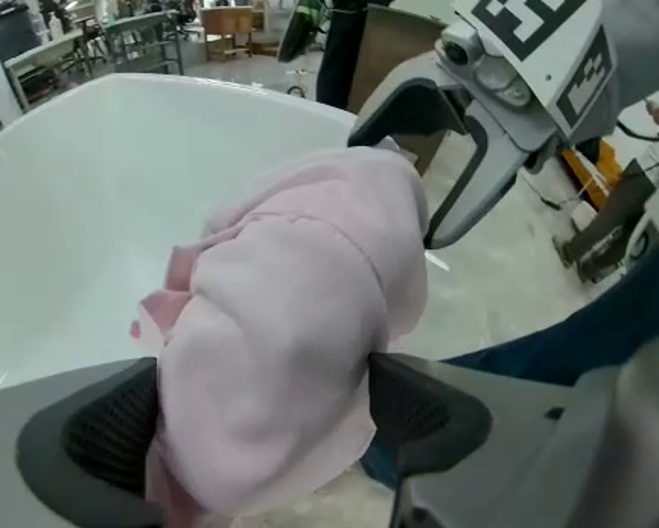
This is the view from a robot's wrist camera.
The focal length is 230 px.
depth of the spot at pixel (437, 171)
In centimetres, please. 137.2 centimeters
What's the extra depth of the spot at pixel (212, 58) beyond the spot at pixel (449, 256) in centimetres? 120.8 centimeters
what is distance of the spot at pixel (64, 365) to the camera
In centimetres, please. 32.0 centimeters
How much more depth does the spot at pixel (364, 78) have than the spot at pixel (107, 245) in centimetres? 45.0 centimeters
Between the spot at pixel (294, 70) and the spot at pixel (364, 78), how far is it in centimetres? 204.3 centimeters
How far from the camera would you say the spot at pixel (294, 70) is in centimetres? 222.1 centimeters
Not the pixel distance, the real one: how far is the spot at pixel (64, 365) from the spot at pixel (212, 58) in centimetres? 379.1 centimeters
How distant is the spot at pixel (437, 171) from the spot at pixel (107, 245) in centimetres? 167.8 centimeters
